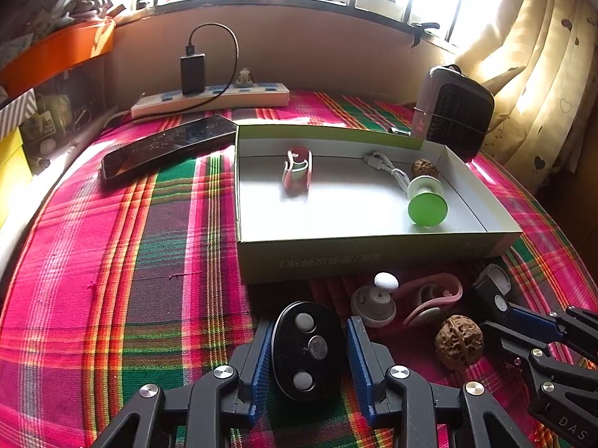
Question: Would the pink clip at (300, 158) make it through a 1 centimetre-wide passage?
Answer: No

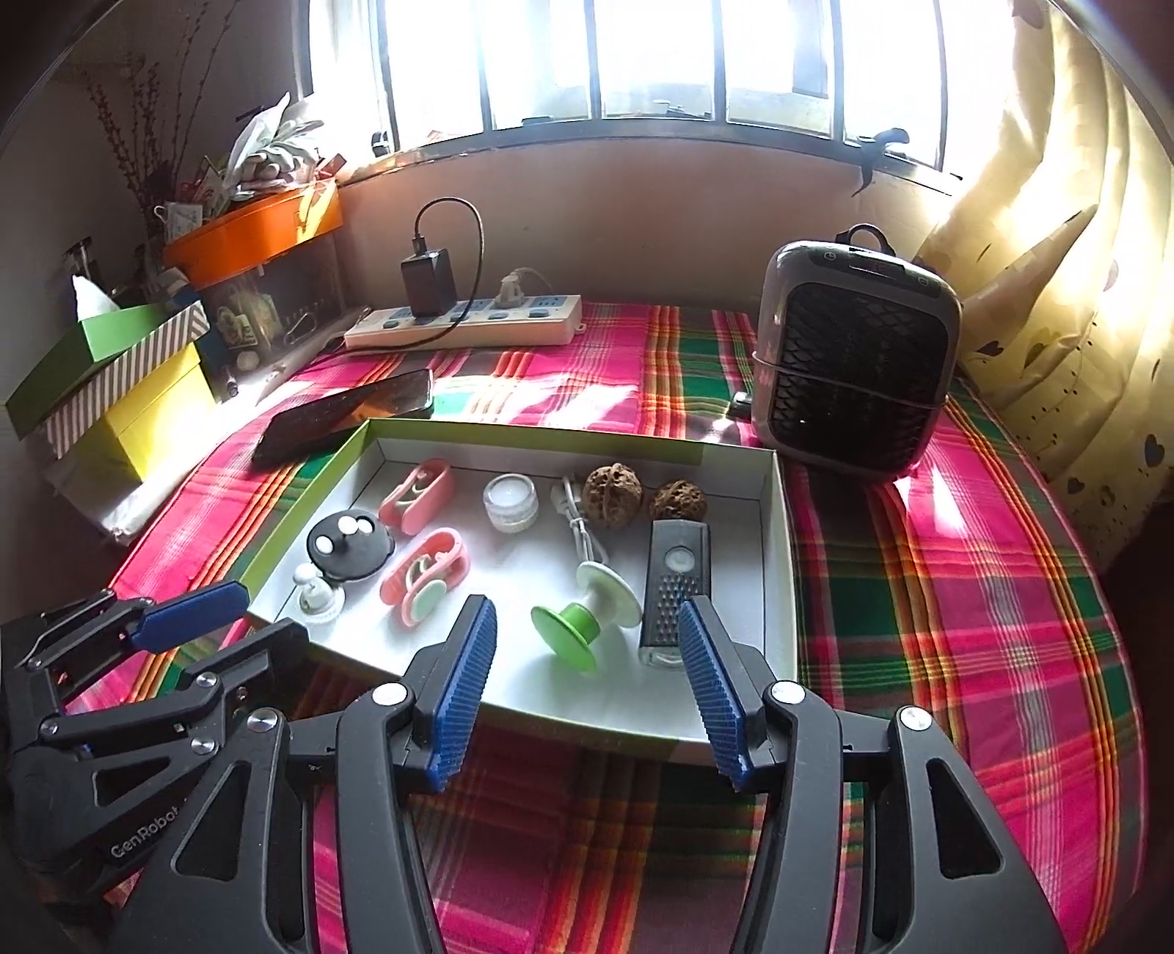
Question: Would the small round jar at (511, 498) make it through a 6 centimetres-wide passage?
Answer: Yes

